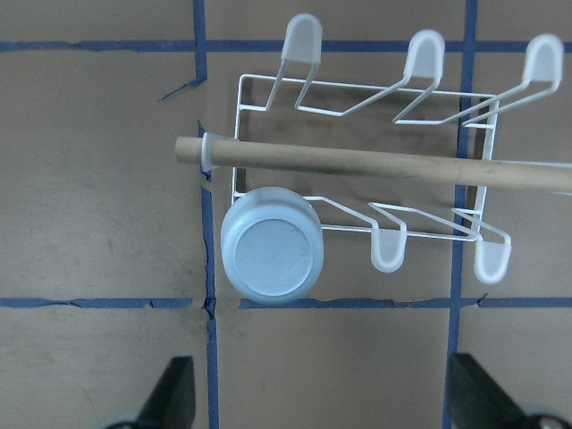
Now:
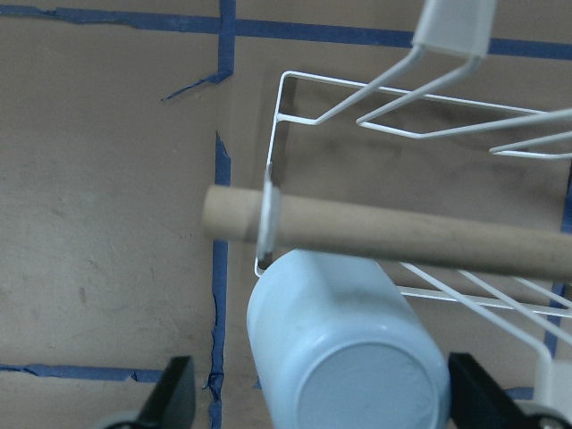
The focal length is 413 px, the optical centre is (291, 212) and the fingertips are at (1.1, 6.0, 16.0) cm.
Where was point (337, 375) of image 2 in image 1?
[256, 238]
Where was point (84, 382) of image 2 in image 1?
[115, 310]
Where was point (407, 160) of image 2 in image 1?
[336, 132]
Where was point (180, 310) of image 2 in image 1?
[181, 252]
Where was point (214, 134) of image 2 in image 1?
[197, 122]
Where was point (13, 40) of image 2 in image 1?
[52, 66]
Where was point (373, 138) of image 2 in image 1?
[310, 118]
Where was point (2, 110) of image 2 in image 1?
[46, 115]
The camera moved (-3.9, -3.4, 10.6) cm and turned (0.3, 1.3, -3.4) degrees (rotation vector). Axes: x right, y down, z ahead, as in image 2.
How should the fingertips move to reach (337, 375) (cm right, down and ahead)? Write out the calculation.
Match in image 1: (256, 238)
Lens distortion: small
Corrected for the turn = (256, 238) rotated by (-0.3, -1.3, 3.4) degrees = (245, 238)
Shift in y = 238 - 375 = -137 px
Pixels from centre = 238 - 212 = 26 px
Depth = (focal length * move down - pixels from centre * move ahead) / shift = (413 * (-3.4) - 26 * 10.6) / (-137) = (-1404.2 - 275.6) / (-137) = -1679.8 / (-137) = 12.3 cm
Right of the camera = (x - centre x) * depth / focal length = (337 - 291) * 12.3 / 413 = 1.4 cm
Down from the camera = (y - centre y) * depth / focal length = (375 - 212) * 12.3 / 413 = 4.9 cm
From the fingertips = (right, down, depth) - fingertips = (1.4, 4.9, 12.3) - (1.1, 6.0, 16.0) = (0.3, -1.1, -3.7) cm
Would the fingertips close on that exact spot? maybe
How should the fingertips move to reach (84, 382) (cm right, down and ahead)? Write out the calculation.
Match in image 1: (115, 310)
Lens distortion: small
Corrected for the turn = (115, 310) rotated by (-0.3, -1.3, 3.4) degrees = (98, 302)
Shift in y = 302 - 382 = -80 px
Pixels from centre = 302 - 212 = 90 px
Depth = (focal length * move down - pixels from centre * move ahead) / shift = (413 * (-3.4) - 90 * 10.6) / (-80) = (-1404.2 - 954) / (-80) = -2358.2 / (-80) = 29.5 cm
Right of the camera = (x - centre x) * depth / focal length = (84 - 291) * 29.5 / 413 = -14.8 cm
Down from the camera = (y - centre y) * depth / focal length = (382 - 212) * 29.5 / 413 = 12.1 cm
From the fingertips = (right, down, depth) - fingertips = (-14.8, 12.1, 29.5) - (1.1, 6.0, 16.0) = (-15.9, 6.1, 13.5) cm
Would the fingertips close on that exact spot? no
